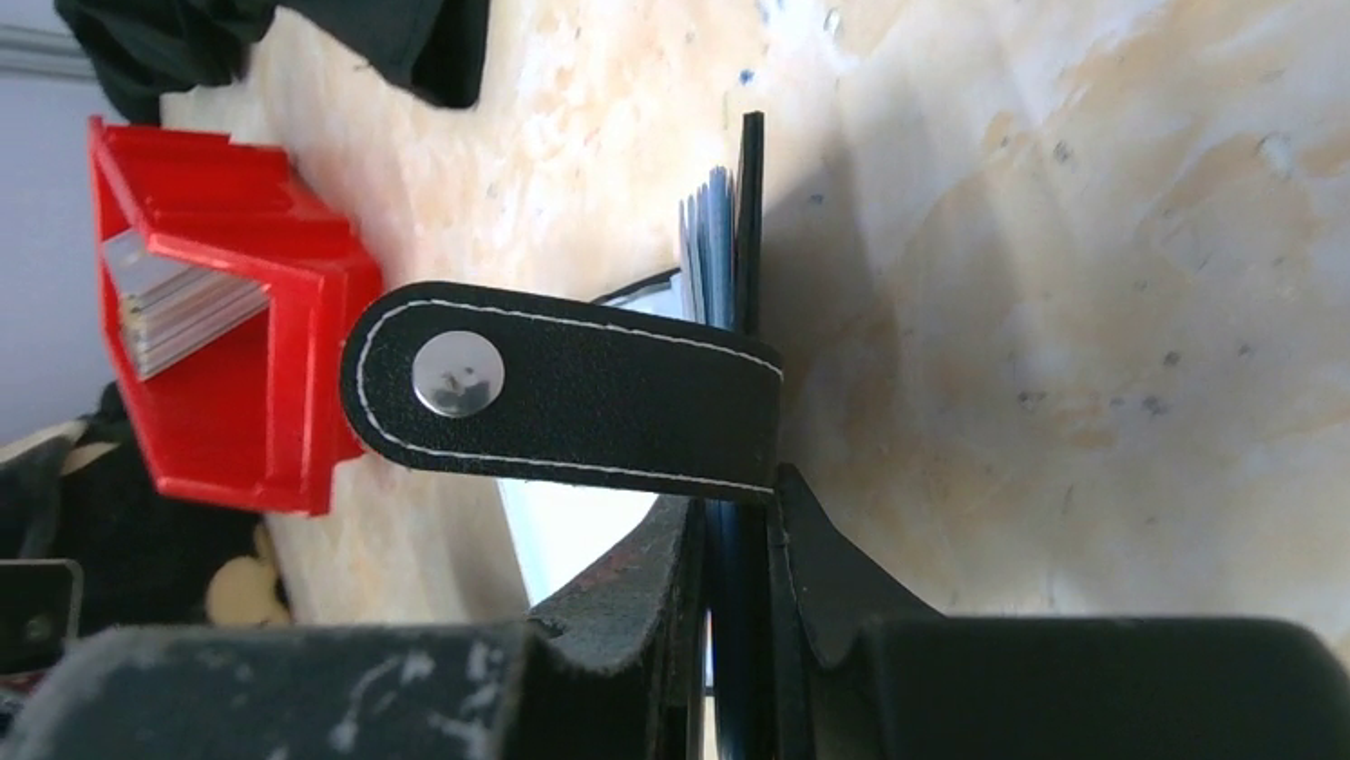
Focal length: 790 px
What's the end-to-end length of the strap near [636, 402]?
5 centimeters.
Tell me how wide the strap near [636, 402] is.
2 centimeters.
